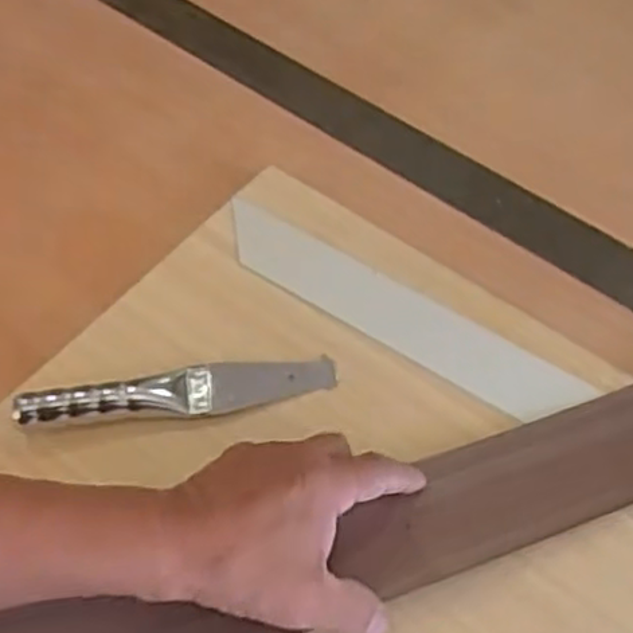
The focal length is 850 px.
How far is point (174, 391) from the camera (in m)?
0.540
